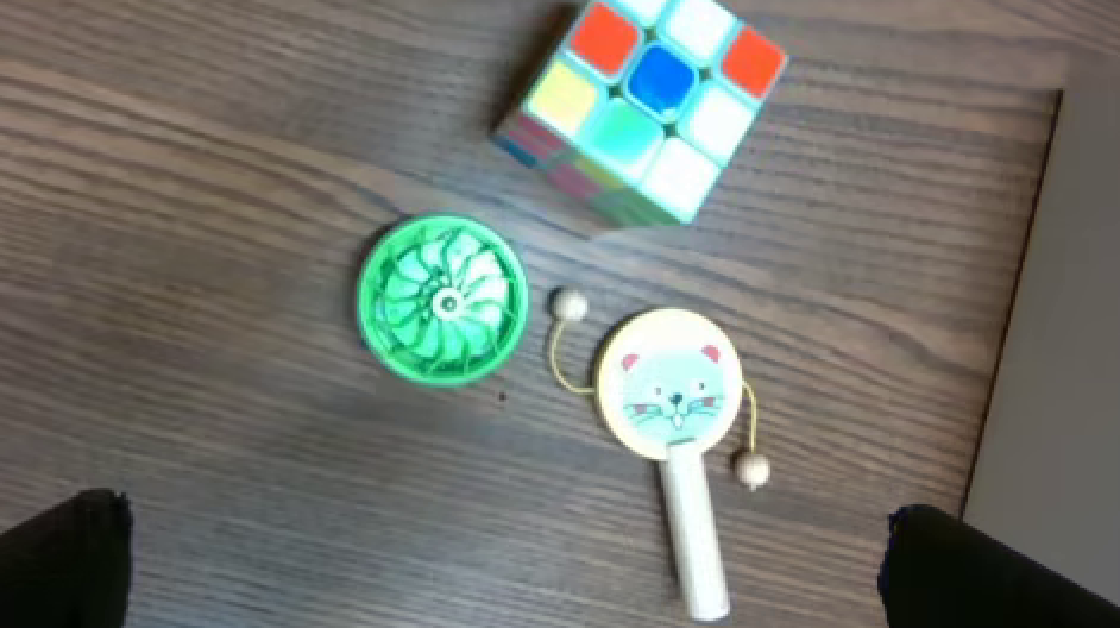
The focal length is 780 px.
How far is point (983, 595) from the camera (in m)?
0.076
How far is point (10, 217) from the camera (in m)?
0.231
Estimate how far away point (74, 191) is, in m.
0.234
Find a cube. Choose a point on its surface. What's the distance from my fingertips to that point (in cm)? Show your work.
Where the fingertips would meet: pixel (505, 531), depth ~ 9.5 cm
Cube: pixel (628, 124), depth ~ 20.5 cm
Ahead = object depth - fingertip depth = 20.5 - 9.5 = 11.0 cm
Right of the fingertips ~ 3.2 cm
Down from the fingertips ~ -6.9 cm
Total distance = sqrt(ahead**2 + right**2 + down**2) = sqrt(11.0**2 + 3.2**2 + (-6.9)**2) = 13.4 cm
